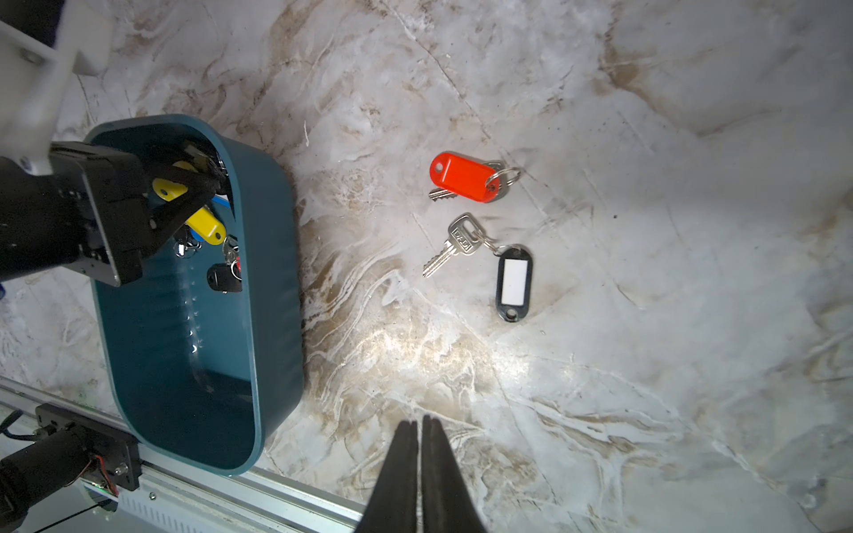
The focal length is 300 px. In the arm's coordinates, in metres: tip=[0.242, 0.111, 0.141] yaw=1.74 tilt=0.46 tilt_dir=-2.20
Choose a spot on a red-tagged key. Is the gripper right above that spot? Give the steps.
Red-tagged key: pixel (463, 177)
Where the gripper would land: (480, 316)
Gap right in the image ≈ -0.013 m
Gap up in the image ≈ 0.089 m
Image right, in the arm's axes = (cos(yaw), sin(yaw)) = (cos(1.74), sin(1.74)) = (-0.168, 0.986)
Image up, in the arm's axes = (-sin(yaw), cos(yaw)) = (-0.986, -0.168)
Move = gap right × image right + gap up × image up = -0.013 × (-0.168, 0.986) + 0.089 × (-0.986, -0.168) = (-0.086, -0.028) m
Goal = tip + move = (0.242, 0.111) + (-0.086, -0.028) = (0.156, 0.083) m
Distance to move = √((-0.086)² + (-0.028)²) = 0.090 m
Lined up (within 0.02 m)? 0.090 ≥ 0.02, so no
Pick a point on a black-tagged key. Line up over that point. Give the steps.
Black-tagged key: pixel (513, 282)
Where the gripper would land: (480, 316)
Gap right in the image ≈ 0.021 m
Gap up in the image ≈ 0.025 m
Image right, in the arm's axes = (cos(yaw), sin(yaw)) = (cos(1.74), sin(1.74)) = (-0.168, 0.986)
Image up, in the arm's axes = (-sin(yaw), cos(yaw)) = (-0.986, -0.168)
Move = gap right × image right + gap up × image up = 0.021 × (-0.168, 0.986) + 0.025 × (-0.986, -0.168) = (-0.028, 0.017) m
Goal = tip + move = (0.242, 0.111) + (-0.028, 0.017) = (0.214, 0.128) m
Distance to move = √((-0.028)² + 0.017²) = 0.033 m
Lined up before the move (within 0.02 m)? 0.033 ≥ 0.02, so no
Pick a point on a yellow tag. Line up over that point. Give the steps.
Yellow tag: pixel (208, 224)
Where the gripper would land: (480, 316)
Gap right in the image ≈ -0.239 m
Gap up in the image ≈ 0.058 m
Image right, in the arm's axes = (cos(yaw), sin(yaw)) = (cos(1.74), sin(1.74)) = (-0.168, 0.986)
Image up, in the arm's axes = (-sin(yaw), cos(yaw)) = (-0.986, -0.168)
Move = gap right × image right + gap up × image up = -0.239 × (-0.168, 0.986) + 0.058 × (-0.986, -0.168) = (-0.017, -0.245) m
Goal = tip + move = (0.242, 0.111) + (-0.017, -0.245) = (0.225, -0.134) m
Distance to move = √((-0.017)² + (-0.245)²) = 0.246 m
Lined up before the move (within 0.02 m)? 0.246 ≥ 0.02, so no
